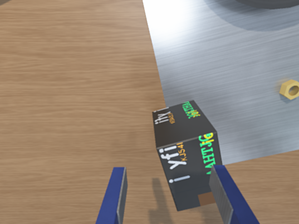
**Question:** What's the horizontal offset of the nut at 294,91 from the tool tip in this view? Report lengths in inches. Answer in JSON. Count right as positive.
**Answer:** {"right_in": 5.2}

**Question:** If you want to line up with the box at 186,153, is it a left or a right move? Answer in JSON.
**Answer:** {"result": "right"}

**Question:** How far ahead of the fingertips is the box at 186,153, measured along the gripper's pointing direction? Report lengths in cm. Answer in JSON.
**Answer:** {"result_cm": 2.3}

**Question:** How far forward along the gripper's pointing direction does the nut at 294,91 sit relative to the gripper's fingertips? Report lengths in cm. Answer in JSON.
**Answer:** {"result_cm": 9.7}

